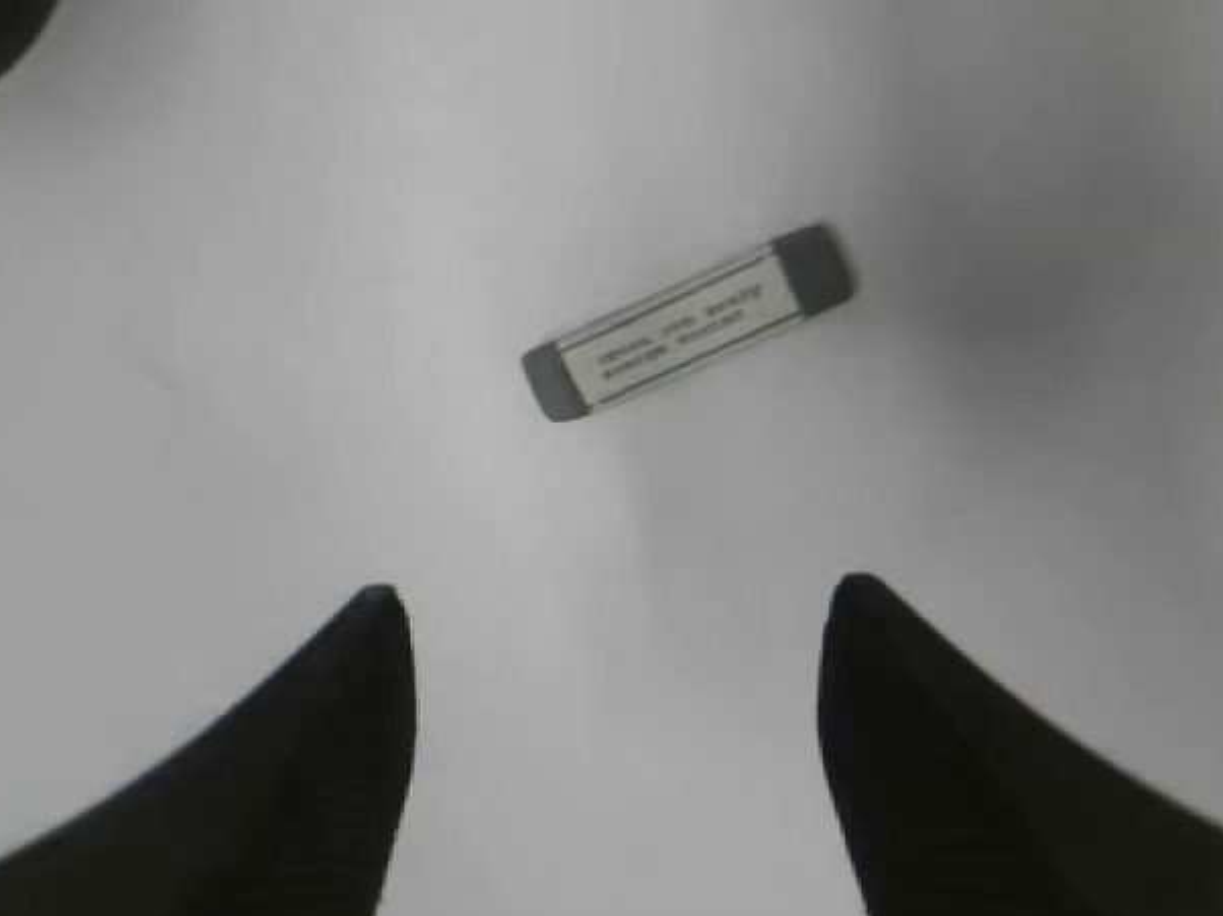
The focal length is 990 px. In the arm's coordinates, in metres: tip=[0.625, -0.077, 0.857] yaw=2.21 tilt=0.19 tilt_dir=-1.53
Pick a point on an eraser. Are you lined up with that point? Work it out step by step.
Eraser: at (691, 323)
Spot straight below the gripper: (676, 453)
Gap right in the picture ≈ 0.003 m
Gap up in the picture ≈ 0.028 m
Picture right, in the arm's axes = (cos(yaw), sin(yaw)) = (cos(2.21), sin(2.21)) = (-0.597, 0.803)
Picture up, in the arm's axes = (-sin(yaw), cos(yaw)) = (-0.803, -0.597)
Move = gap right · picture right + gap up · picture up = 0.003 · (-0.597, 0.803) + 0.028 · (-0.803, -0.597) = (-0.024, -0.014) m
Goal = tip + move = (0.625, -0.077) + (-0.024, -0.014) = (0.601, -0.091) m
Length of the move = √((-0.024)² + (-0.014)²) = 0.028 m
Lined up (within 0.02 m)? 0.028 ≥ 0.02, so no
